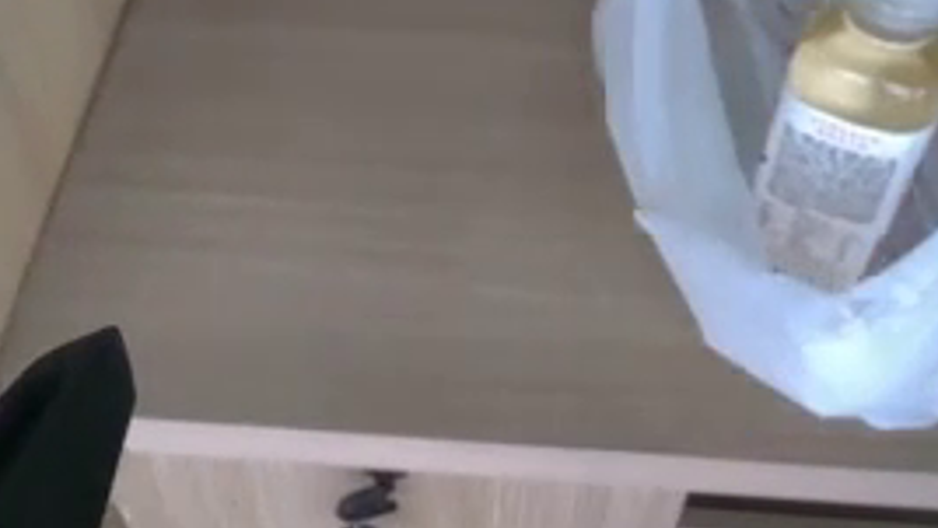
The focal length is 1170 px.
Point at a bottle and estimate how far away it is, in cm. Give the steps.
Pixel: (880, 43)
Endpoints: (788, 67), (930, 135)
Span in the image = sqrt((930 - 788)**2 + (135 - 67)**2) = 157 px
Real span ~ 5.9 cm
Distance = focal length * real span / span in the image = 1170 * 5.9 / 157 = 44.0 cm
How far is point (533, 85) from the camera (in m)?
0.62
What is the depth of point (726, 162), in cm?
49.2
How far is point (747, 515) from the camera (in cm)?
59.0
